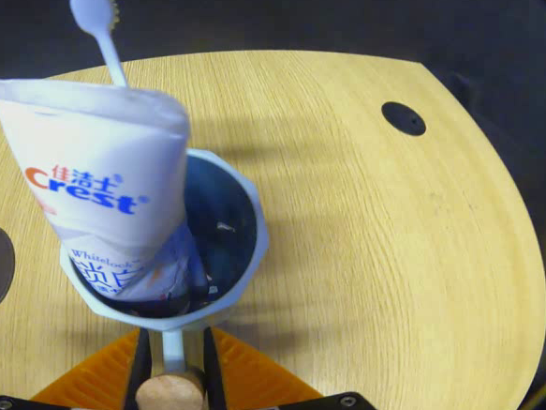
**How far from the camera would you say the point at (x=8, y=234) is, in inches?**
6.6 in

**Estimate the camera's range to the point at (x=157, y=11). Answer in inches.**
8.9 in

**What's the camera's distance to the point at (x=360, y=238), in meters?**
0.217 m

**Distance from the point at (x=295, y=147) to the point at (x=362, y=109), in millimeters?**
107 mm

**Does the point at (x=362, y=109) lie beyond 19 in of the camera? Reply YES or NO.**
NO

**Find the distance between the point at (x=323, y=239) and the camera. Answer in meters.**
0.212 m

